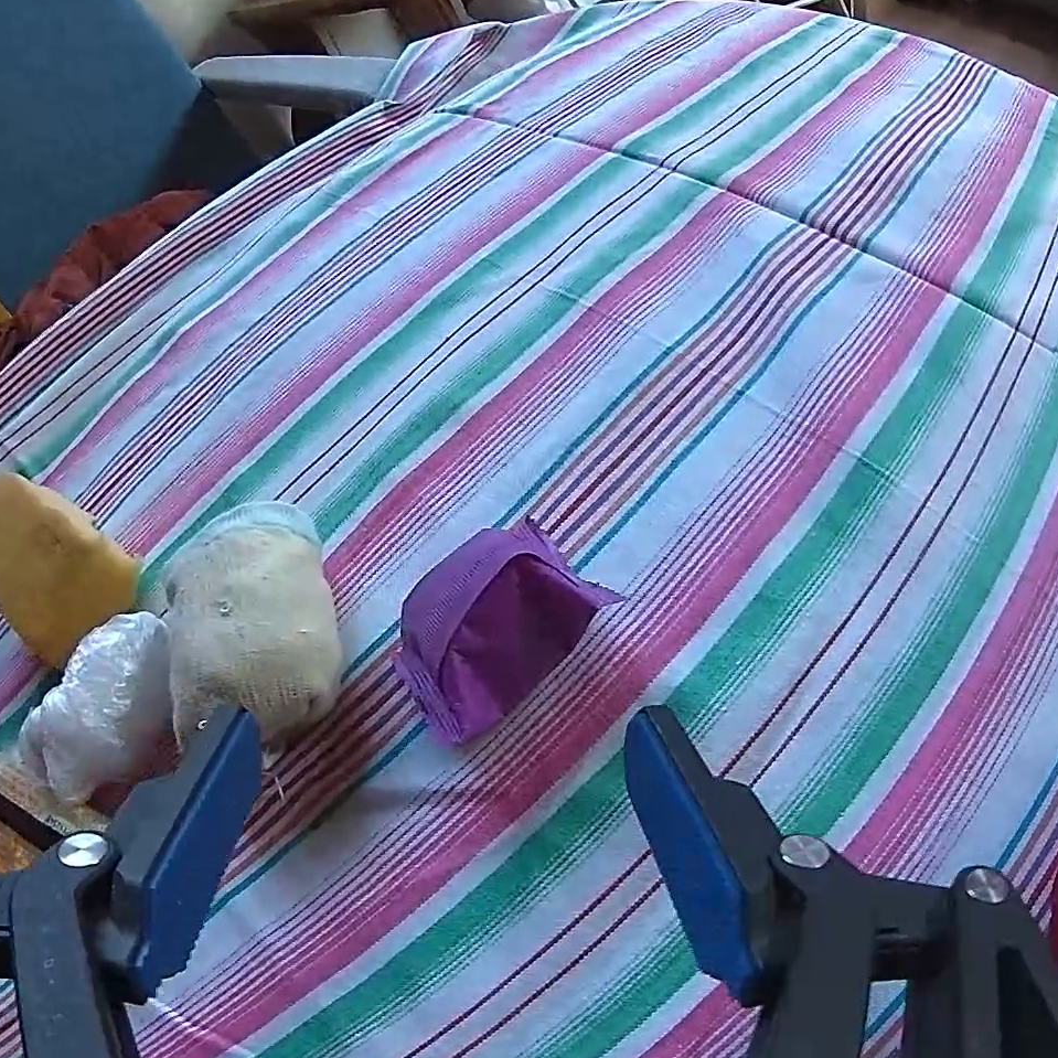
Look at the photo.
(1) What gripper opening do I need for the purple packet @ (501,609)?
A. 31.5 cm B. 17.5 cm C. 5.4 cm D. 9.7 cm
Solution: C
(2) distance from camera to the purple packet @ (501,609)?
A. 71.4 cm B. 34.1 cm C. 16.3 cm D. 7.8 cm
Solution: C
